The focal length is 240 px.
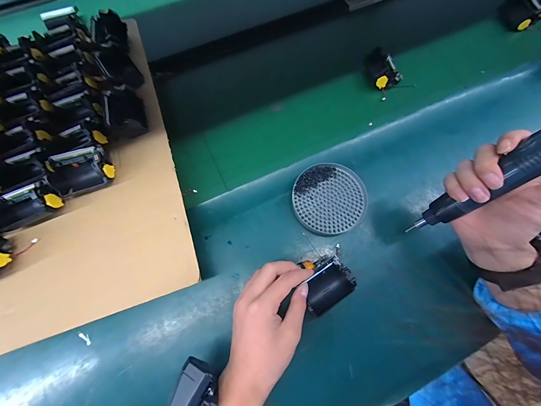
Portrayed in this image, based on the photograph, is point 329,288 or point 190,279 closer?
point 190,279

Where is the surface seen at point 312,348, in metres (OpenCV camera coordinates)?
(0.058, 0.200, 0.326)

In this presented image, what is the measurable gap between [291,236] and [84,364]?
333 mm

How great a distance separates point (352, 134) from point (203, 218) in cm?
29.8

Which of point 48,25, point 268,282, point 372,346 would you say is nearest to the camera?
point 268,282

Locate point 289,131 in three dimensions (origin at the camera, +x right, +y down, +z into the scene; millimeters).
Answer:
(36, -134, 444)

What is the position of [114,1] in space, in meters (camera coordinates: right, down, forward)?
(-0.374, -0.484, 0.569)

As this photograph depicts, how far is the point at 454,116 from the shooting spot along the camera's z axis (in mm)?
426

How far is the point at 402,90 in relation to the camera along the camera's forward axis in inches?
17.84

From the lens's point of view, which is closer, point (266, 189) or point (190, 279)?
point (190, 279)

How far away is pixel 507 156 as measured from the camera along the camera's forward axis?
9.61 inches

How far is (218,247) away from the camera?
14.25 inches

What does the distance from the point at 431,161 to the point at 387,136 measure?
0.278 feet

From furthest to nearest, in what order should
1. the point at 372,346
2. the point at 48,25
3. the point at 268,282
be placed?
the point at 48,25 > the point at 372,346 > the point at 268,282

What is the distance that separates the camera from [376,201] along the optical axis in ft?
1.271

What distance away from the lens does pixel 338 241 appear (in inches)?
14.39

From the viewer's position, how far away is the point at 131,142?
1.212 feet

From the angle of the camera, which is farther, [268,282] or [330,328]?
[330,328]

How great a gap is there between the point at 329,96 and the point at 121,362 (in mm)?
546

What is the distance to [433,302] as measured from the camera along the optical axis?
13.24 inches

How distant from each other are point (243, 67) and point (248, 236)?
1.231ft

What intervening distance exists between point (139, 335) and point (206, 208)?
7.81 inches

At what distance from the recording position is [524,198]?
0.242 metres
